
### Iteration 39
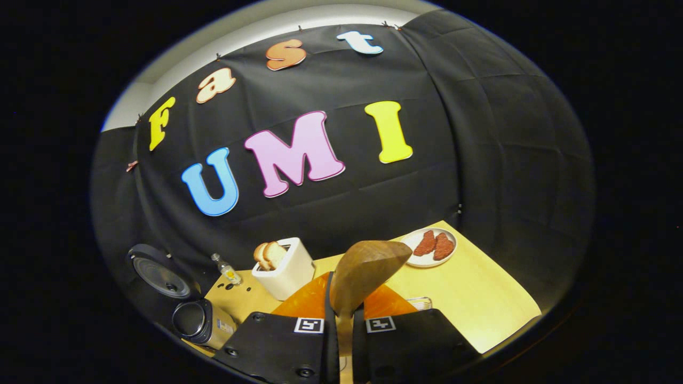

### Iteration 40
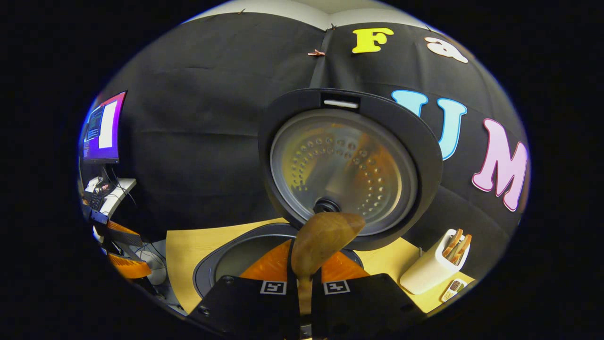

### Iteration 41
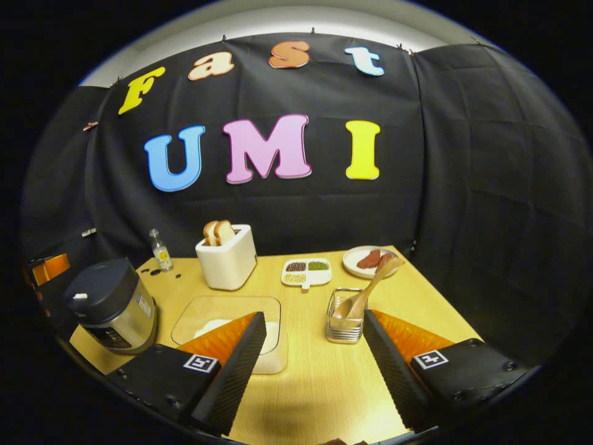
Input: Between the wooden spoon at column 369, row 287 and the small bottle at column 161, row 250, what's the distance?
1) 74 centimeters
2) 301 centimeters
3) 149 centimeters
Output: 1) 74 centimeters
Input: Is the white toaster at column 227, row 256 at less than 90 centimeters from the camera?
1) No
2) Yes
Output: 2) Yes
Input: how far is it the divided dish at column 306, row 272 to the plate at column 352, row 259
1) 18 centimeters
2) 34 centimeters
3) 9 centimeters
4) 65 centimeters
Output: 1) 18 centimeters
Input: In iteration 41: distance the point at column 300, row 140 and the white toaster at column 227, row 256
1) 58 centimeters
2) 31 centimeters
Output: 1) 58 centimeters
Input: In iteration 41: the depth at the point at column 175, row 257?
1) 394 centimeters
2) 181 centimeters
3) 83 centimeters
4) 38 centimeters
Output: 3) 83 centimeters
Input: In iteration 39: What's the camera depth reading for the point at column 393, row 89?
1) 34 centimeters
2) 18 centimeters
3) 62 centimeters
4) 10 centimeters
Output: 3) 62 centimeters
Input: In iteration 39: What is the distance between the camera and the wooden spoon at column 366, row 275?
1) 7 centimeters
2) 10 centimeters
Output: 1) 7 centimeters
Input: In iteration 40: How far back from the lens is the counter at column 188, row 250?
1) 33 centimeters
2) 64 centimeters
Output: 1) 33 centimeters
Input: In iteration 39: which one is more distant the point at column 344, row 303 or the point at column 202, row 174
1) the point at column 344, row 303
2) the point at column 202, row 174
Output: 2) the point at column 202, row 174
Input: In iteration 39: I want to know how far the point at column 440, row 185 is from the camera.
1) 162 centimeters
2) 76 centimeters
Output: 2) 76 centimeters
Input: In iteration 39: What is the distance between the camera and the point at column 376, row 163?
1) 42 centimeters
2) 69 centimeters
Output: 2) 69 centimeters
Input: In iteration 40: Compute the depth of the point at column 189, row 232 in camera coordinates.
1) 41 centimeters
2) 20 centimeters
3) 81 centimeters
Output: 1) 41 centimeters
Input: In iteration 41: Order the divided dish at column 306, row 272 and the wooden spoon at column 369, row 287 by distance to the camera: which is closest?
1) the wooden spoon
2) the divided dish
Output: 1) the wooden spoon
